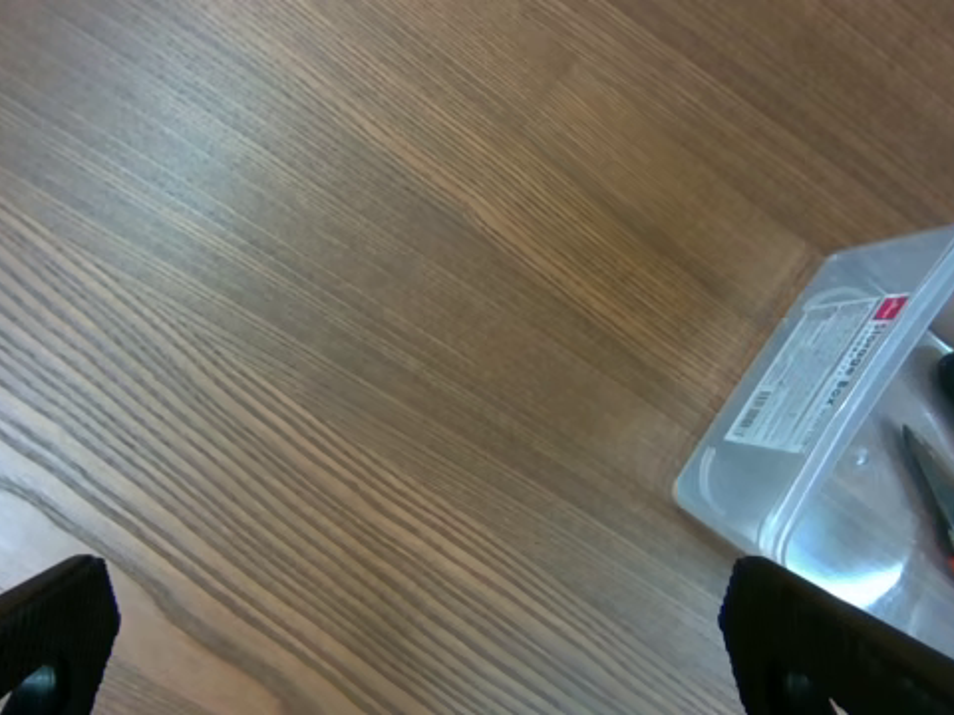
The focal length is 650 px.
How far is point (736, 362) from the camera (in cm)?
33.7
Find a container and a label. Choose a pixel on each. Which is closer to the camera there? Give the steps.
Container: pixel (795, 479), depth ≈ 24.0 cm
Label: pixel (841, 328), depth ≈ 27.9 cm
Comparison: 24.0 < 27.9
Closer to the camera: container
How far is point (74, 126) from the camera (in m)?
0.295
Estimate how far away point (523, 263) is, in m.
0.322
